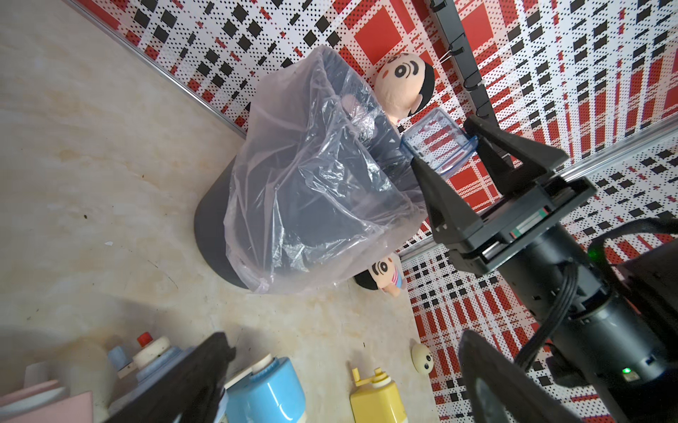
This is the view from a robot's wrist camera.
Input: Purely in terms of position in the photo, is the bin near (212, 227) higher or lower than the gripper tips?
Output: higher
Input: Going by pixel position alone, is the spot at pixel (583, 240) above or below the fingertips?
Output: above
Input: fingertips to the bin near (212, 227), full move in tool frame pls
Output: left 17.5 centimeters; down 7.7 centimeters; forward 21.3 centimeters
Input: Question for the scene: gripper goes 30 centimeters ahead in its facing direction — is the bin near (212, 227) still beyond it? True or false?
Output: false
